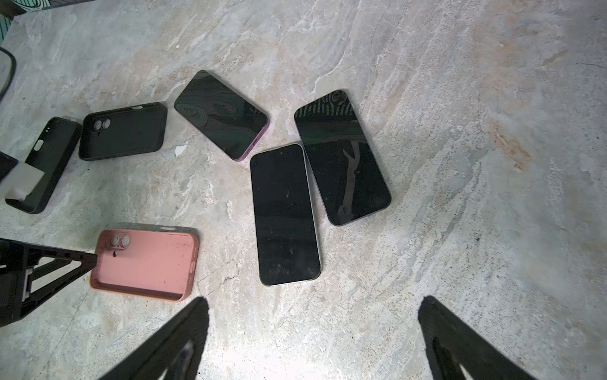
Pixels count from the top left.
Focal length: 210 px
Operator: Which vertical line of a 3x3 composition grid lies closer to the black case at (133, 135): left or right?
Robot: left
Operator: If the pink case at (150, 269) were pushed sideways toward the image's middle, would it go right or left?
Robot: right
